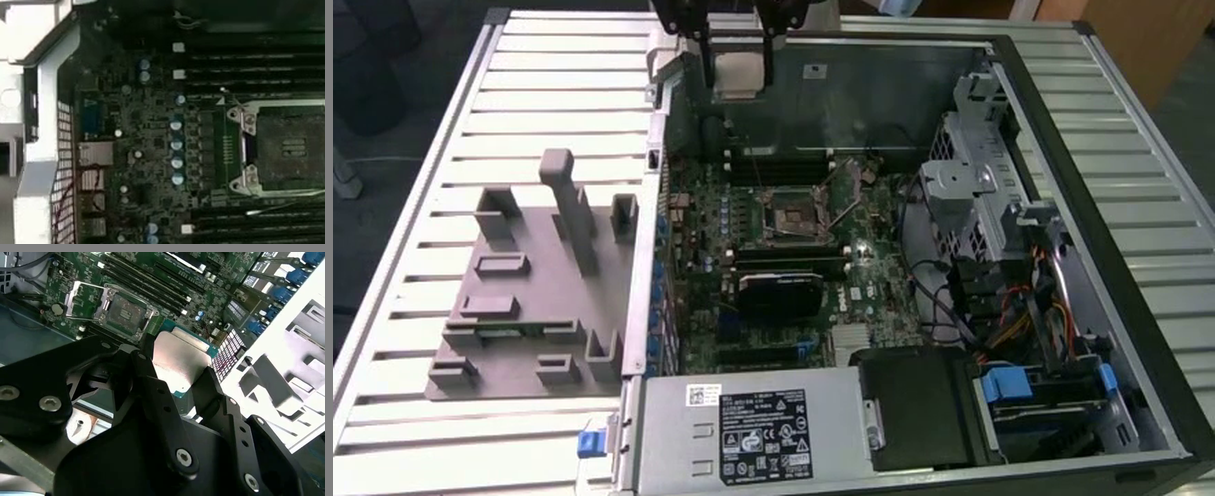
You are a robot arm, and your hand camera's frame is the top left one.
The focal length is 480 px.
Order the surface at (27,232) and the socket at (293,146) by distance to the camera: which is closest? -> The surface at (27,232)
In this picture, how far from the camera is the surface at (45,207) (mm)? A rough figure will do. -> 222 millimeters
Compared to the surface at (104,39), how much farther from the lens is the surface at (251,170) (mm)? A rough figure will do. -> 50 millimeters
